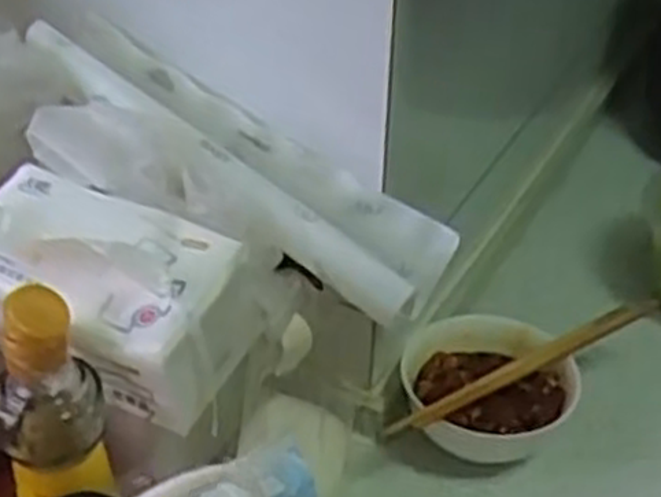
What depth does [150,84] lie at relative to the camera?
2.312ft

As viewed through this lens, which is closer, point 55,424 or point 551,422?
point 55,424

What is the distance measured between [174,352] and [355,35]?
25.8cm

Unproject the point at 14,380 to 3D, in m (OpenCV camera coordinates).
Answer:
(-0.164, 0.069, 0.528)

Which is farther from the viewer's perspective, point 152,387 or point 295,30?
point 295,30

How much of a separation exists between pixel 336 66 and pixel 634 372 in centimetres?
36.9

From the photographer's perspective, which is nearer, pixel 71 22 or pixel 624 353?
pixel 71 22

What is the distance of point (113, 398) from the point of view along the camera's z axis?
0.58 metres

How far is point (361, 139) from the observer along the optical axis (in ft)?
2.47

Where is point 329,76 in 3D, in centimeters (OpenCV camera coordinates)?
(-0.1, -11.8, 71.7)

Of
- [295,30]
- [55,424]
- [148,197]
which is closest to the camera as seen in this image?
[55,424]

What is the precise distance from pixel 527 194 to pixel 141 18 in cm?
47.3

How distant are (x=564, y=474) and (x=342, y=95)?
0.32 m

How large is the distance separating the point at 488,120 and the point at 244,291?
2.076 feet

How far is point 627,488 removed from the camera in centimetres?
75.4

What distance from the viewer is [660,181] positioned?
3.031 ft

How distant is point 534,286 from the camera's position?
40.13 inches

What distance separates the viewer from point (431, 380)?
763 mm

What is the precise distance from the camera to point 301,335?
61.2 centimetres

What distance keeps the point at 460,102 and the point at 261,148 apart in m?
0.48

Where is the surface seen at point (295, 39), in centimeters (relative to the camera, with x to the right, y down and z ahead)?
(-2.4, -13.8, 69.6)

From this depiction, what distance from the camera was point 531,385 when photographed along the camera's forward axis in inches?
29.73

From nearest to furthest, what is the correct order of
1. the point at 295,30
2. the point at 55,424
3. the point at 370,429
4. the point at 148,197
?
1. the point at 55,424
2. the point at 148,197
3. the point at 295,30
4. the point at 370,429
